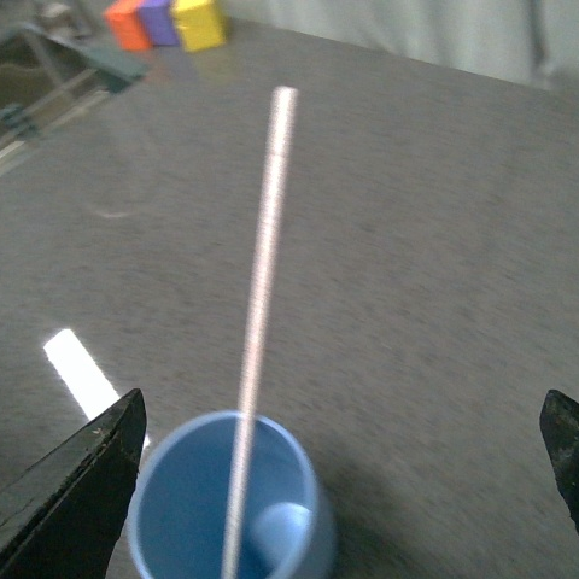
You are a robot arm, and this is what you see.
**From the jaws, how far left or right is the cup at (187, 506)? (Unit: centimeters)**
Left: 5.9 centimeters

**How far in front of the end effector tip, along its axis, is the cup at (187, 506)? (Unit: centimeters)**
7.1 centimeters

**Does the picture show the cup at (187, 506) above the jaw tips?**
No

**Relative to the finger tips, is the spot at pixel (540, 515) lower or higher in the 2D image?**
Lower

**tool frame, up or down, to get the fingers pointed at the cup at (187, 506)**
Down

